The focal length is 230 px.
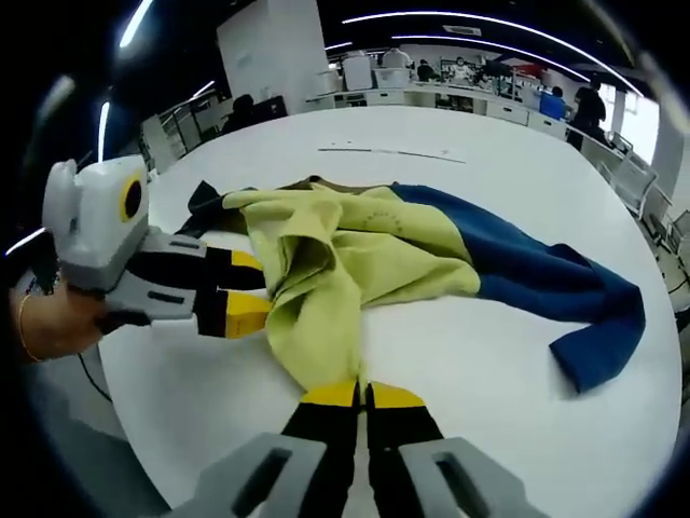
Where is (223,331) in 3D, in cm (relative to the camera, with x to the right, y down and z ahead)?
(-8.4, 3.6, 12.2)

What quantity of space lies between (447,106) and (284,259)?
16.352 ft

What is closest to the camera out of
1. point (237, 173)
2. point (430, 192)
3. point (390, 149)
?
point (430, 192)

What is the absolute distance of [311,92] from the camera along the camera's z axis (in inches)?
76.08

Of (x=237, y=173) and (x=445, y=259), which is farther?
(x=237, y=173)

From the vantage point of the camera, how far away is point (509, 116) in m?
1.299

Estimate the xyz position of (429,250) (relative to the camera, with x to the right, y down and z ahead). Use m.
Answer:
(0.059, -0.020, 0.179)

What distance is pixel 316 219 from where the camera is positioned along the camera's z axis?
14.6 centimetres

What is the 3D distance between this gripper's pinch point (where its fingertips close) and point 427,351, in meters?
0.038

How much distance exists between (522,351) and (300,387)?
0.157 metres

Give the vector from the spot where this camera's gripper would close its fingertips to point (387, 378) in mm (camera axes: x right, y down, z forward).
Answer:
(8, 10, 5)

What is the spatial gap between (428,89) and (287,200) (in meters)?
2.336

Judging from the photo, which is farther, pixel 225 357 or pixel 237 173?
pixel 237 173

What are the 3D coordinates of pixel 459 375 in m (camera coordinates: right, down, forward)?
(0.066, 0.064, 0.126)

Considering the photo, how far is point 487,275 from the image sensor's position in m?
0.162

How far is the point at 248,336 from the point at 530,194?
39.0 centimetres

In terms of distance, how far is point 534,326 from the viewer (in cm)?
13.5

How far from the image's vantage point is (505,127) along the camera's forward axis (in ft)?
1.686

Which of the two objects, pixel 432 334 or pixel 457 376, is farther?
pixel 432 334

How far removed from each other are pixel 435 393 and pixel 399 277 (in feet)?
0.278

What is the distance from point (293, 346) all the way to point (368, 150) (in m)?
0.390

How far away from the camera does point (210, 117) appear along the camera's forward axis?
376.6cm

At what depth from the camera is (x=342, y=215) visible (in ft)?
0.637

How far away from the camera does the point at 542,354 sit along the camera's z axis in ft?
0.390

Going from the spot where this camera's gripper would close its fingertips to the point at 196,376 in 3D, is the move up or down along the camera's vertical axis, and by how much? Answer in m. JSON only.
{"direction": "down", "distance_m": 0.029}

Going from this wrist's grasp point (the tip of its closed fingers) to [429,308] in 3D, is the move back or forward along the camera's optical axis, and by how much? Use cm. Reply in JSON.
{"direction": "forward", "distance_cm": 3.4}

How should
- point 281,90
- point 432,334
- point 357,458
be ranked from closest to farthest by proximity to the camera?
point 357,458 → point 432,334 → point 281,90
